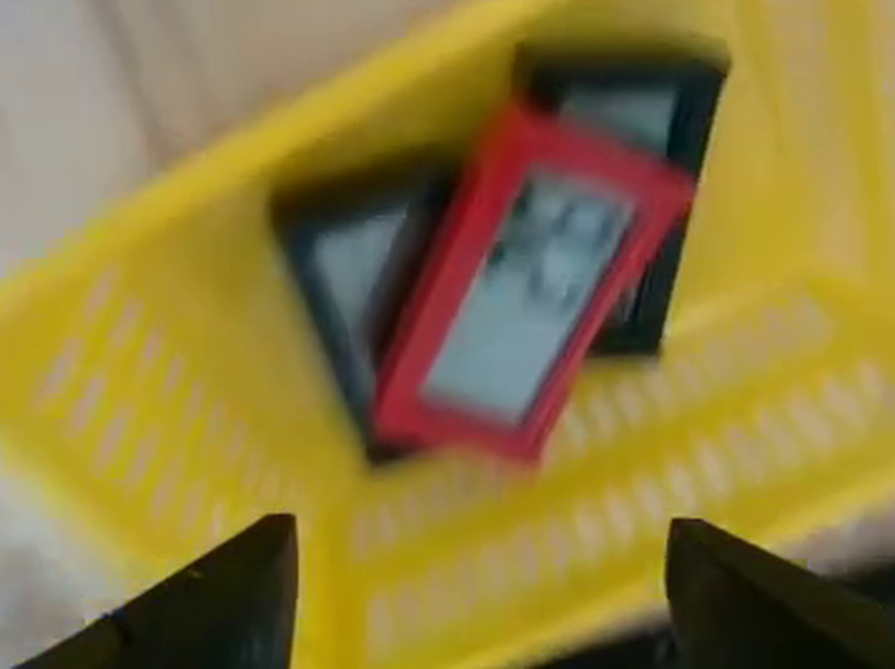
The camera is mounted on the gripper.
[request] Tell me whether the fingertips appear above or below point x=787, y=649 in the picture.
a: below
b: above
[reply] b: above
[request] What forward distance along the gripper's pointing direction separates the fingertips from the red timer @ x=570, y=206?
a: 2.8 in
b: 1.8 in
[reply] b: 1.8 in
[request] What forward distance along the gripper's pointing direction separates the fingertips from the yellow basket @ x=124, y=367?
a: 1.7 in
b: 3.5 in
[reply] a: 1.7 in
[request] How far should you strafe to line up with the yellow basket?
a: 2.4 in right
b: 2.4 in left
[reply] b: 2.4 in left
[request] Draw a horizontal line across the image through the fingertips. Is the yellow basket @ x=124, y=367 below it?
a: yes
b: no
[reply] b: no
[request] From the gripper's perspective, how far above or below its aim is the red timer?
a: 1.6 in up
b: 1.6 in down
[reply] a: 1.6 in up
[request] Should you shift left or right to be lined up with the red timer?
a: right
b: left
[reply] a: right
